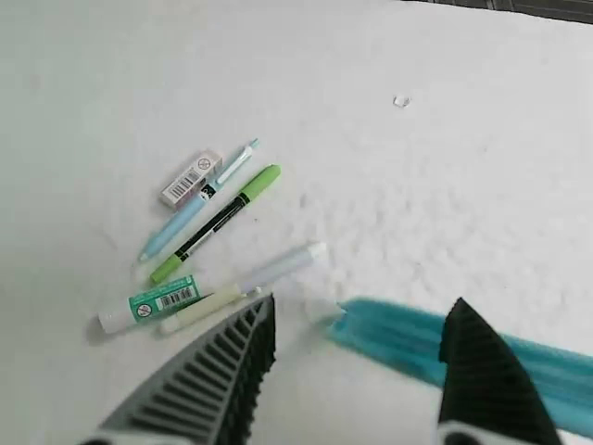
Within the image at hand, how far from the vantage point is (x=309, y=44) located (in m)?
0.441

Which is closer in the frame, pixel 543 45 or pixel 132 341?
pixel 132 341

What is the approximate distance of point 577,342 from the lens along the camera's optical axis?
35.1 cm

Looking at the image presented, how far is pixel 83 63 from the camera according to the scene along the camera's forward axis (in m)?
0.397

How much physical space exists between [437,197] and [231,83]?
226mm

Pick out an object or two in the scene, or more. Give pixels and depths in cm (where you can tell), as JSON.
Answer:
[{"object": "blue pen", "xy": [195, 207], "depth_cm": 34.8}, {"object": "teal pouch", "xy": [390, 337]}, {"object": "table", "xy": [445, 167], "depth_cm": 40.2}, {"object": "eraser", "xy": [193, 179], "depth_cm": 35.0}, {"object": "stationery", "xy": [218, 222], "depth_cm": 34.5}, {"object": "pale pen", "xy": [243, 286], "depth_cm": 32.9}]

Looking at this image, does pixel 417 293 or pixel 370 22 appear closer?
pixel 417 293

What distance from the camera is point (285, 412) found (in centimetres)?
30.3

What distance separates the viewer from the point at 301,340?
323mm

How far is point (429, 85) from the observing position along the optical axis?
43.9 cm

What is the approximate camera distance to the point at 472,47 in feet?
1.534

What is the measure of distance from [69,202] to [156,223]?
72mm

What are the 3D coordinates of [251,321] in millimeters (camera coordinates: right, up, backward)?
(-13, -28, -119)

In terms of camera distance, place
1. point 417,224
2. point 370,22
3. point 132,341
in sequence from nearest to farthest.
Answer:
point 132,341, point 417,224, point 370,22

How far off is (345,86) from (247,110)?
0.341ft

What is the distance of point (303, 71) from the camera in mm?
426

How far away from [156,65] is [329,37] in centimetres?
18.2

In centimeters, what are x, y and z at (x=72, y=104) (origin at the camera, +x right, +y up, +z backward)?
(-20.3, 10.8, -37.9)
